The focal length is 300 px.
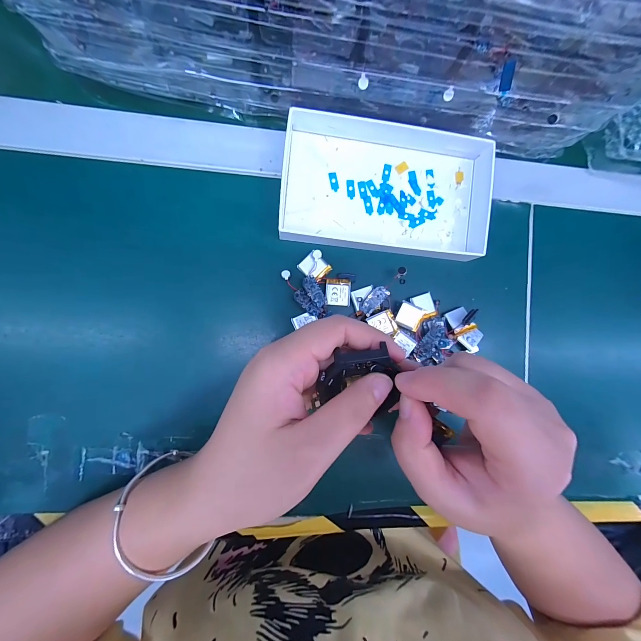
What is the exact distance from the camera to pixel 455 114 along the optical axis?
0.244 meters

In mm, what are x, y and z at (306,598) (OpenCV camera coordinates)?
(-10, 196, 209)

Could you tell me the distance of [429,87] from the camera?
23.0 cm

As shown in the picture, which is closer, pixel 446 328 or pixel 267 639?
pixel 267 639

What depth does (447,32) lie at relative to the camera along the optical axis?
186 mm

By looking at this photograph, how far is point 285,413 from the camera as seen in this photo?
0.447ft

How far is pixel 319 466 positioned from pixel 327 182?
0.225m

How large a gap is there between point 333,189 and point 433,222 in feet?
0.314

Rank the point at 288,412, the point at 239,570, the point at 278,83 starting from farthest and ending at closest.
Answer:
the point at 239,570
the point at 278,83
the point at 288,412

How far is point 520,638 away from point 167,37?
1.560ft

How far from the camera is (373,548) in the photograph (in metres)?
0.278

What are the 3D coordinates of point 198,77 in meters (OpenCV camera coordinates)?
(-0.095, -0.189, 0.230)

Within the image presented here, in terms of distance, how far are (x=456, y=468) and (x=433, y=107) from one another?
26.7 centimetres

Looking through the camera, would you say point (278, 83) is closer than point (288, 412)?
No

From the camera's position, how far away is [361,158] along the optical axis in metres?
0.263

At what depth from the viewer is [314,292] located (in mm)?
252

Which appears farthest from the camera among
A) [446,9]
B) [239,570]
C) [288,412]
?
[239,570]

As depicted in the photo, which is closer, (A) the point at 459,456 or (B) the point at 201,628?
(A) the point at 459,456

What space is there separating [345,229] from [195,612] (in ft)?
0.998

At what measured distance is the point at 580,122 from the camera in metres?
0.248

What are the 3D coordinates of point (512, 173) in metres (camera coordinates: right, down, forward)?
(0.185, -0.142, 0.285)

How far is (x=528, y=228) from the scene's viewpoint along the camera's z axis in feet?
0.930

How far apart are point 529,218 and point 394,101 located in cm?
16.5
